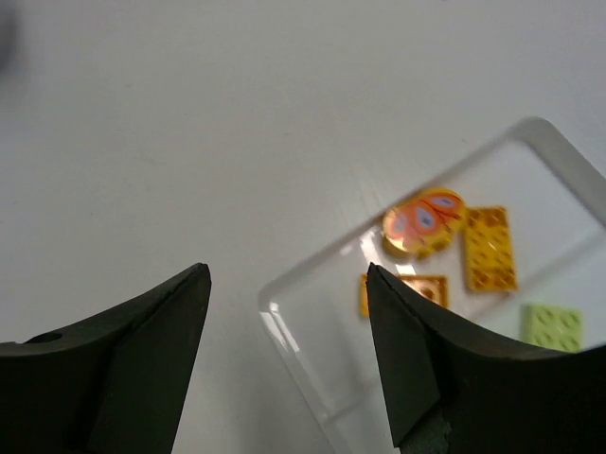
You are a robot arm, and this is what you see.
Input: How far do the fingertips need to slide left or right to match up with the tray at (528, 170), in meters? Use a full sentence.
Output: The TCP must translate sideways to align with the tray at (528, 170), by 0.191 m right.
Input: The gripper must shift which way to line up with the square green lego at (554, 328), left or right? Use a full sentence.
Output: In the photo, the square green lego at (554, 328) is found to the right of the gripper.
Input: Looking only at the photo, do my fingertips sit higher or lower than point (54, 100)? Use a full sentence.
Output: The fingertips are lower in the photo.
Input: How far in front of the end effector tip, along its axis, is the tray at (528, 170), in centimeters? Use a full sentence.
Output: Depth-wise, along the approach, the tray at (528, 170) lies in front of the fingers by 15.1 cm.
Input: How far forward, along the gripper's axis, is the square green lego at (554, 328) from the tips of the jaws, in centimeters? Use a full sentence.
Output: The square green lego at (554, 328) lies ahead of the gripper tips, along the gripper axis, by 2.9 cm.
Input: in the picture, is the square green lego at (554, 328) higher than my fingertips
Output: No.
